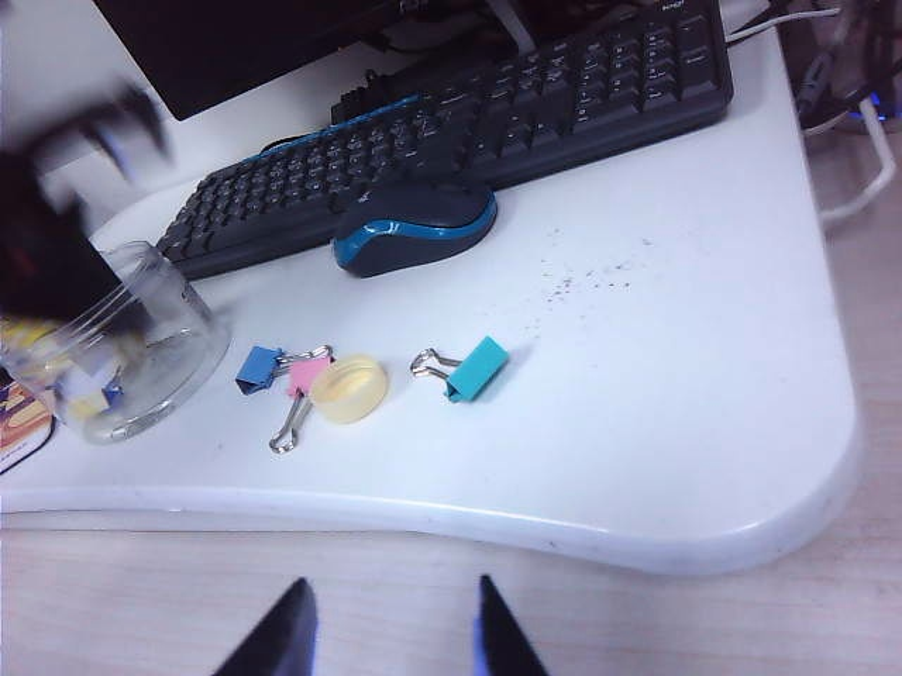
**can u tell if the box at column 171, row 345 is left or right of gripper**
Left

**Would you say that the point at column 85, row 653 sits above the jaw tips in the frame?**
No

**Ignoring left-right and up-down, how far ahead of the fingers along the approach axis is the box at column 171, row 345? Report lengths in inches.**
Roughly 10.0 in

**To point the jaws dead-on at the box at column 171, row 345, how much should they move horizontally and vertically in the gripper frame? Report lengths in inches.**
Left: 6.5 in; down: 4.7 in

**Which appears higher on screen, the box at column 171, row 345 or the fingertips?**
The box at column 171, row 345

